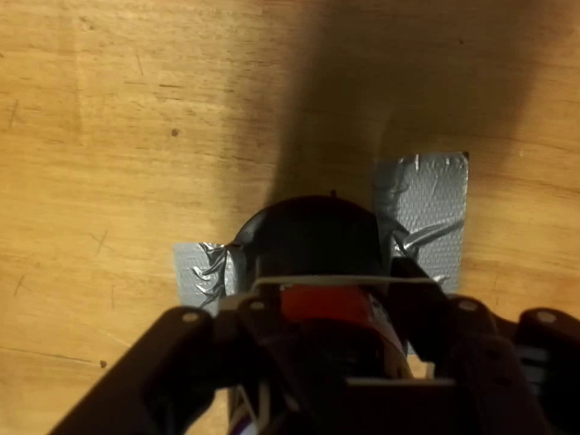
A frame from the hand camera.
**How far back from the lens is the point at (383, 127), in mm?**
236 mm.

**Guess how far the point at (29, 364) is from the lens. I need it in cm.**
29.8 cm.

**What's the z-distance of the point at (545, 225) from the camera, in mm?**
254 mm.

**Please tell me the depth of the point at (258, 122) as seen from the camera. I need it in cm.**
23.6 cm.

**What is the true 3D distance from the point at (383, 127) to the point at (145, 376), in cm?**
18.3 cm.

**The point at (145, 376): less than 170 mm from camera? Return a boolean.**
True

